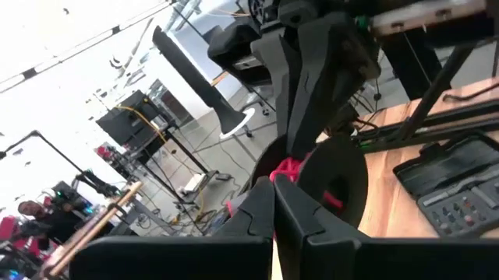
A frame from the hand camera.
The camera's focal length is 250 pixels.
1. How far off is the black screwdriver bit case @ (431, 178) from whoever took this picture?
45.1 cm
